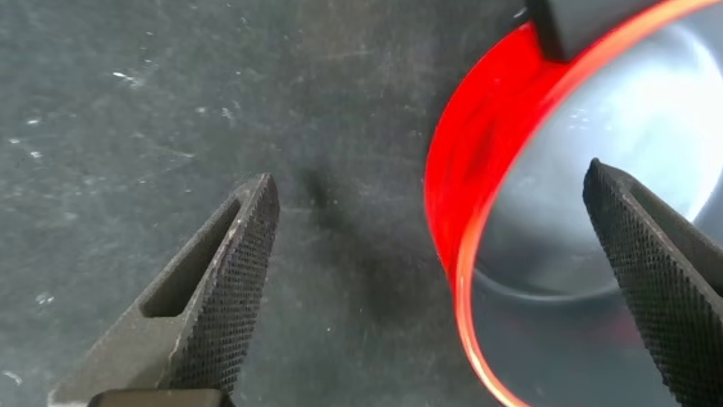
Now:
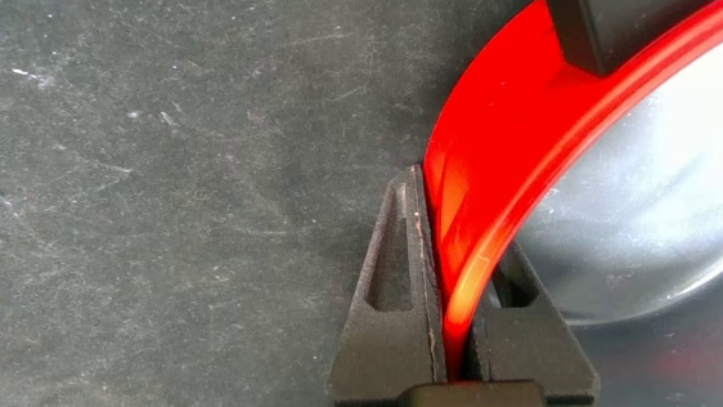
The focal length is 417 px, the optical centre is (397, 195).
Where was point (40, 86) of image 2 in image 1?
[132, 86]
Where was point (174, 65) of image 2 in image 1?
[238, 71]
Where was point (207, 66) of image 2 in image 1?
[263, 73]
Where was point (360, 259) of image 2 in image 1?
[372, 238]
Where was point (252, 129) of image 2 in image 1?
[293, 124]
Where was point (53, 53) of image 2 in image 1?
[146, 61]
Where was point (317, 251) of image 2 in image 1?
[336, 230]
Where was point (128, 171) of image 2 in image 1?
[189, 156]
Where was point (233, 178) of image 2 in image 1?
[274, 164]
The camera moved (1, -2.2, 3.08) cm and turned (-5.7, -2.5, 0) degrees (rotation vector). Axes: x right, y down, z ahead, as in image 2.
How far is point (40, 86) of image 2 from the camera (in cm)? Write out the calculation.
In image 1: (132, 86)
Lens distortion: small
Corrected for the turn = (132, 86) rotated by (5.7, 2.5, 0) degrees = (149, 44)
Disparity in x = 149 - 40 = 109 px
Pixels from centre = 149 - 397 = -248 px
Depth = (focal length * move right - pixels from centre * move ahead) / disparity = (417 * 1 - (-248) * 3.08) / 109 = (417 - (-763.84)) / 109 = 1180.84 / 109 = 10.8 cm
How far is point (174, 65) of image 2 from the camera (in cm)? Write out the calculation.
In image 1: (238, 71)
Lens distortion: small
Corrected for the turn = (238, 71) rotated by (5.7, 2.5, 0) degrees = (253, 27)
Disparity in x = 253 - 174 = 79 px
Pixels from centre = 253 - 397 = -144 px
Depth = (focal length * move right - pixels from centre * move ahead) / disparity = (417 * 1 - (-144) * 3.08) / 79 = (417 - (-443.52)) / 79 = 860.52 / 79 = 10.9 cm
